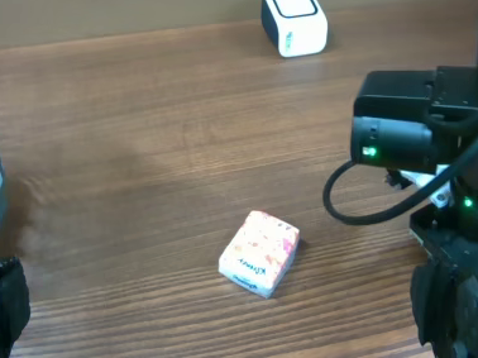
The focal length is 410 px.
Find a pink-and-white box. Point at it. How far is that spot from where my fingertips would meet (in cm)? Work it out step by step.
Where the fingertips would meet: at (222, 276), depth ≈ 9.5 cm
Pink-and-white box: at (257, 257), depth ≈ 39.6 cm
Ahead = object depth - fingertip depth = 39.6 - 9.5 = 30.1 cm
Right of the fingertips ≈ 3.0 cm
Down from the fingertips ≈ 8.8 cm
Total distance = √(ahead² + right² + down²) = √(30.1² + 3.0² + 8.8²) = 31.5 cm
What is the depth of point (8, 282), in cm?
8.8
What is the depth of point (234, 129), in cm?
56.9
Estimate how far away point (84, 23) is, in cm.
74.1
